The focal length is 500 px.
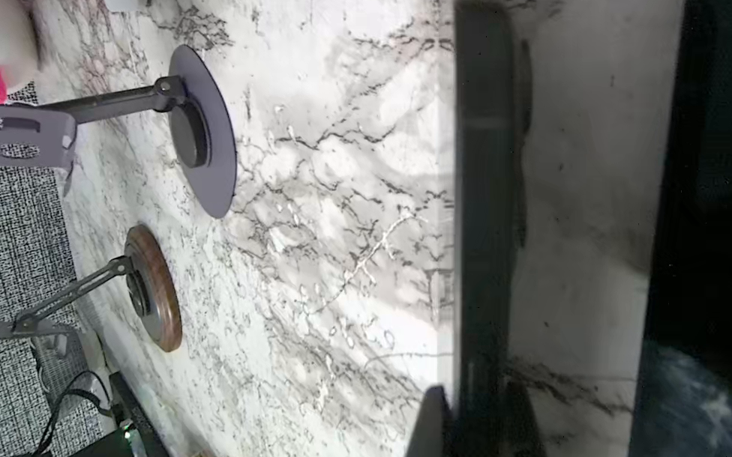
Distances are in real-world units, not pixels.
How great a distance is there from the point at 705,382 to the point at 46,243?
87.5 centimetres

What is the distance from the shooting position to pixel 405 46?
14.0 centimetres

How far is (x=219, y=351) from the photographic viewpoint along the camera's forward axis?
0.361 metres

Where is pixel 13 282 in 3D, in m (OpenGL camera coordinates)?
(-0.459, -0.055, -0.813)

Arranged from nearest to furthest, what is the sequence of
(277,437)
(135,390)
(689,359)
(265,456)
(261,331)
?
(689,359)
(261,331)
(277,437)
(265,456)
(135,390)

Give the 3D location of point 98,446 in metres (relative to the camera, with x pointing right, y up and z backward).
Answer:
(-0.251, -0.191, -0.606)

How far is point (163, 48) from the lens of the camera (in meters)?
0.296

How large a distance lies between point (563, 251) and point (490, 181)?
0.066 metres

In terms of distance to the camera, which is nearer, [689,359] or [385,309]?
[689,359]

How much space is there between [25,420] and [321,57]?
89.9 centimetres

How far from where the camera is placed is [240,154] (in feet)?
0.830

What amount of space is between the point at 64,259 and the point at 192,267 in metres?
0.570

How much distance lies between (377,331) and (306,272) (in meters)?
0.048

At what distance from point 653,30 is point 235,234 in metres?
0.237

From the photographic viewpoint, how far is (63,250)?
0.831 m

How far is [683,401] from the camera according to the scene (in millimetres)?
96

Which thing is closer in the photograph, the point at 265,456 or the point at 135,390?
the point at 265,456

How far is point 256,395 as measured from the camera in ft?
1.065

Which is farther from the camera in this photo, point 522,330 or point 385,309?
point 385,309

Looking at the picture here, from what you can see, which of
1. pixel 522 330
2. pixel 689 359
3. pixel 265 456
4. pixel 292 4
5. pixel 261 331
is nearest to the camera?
pixel 689 359

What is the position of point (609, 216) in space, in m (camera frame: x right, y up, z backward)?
(0.053, 0.002, -0.104)

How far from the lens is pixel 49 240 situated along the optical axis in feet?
2.674

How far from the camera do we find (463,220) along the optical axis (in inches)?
2.48
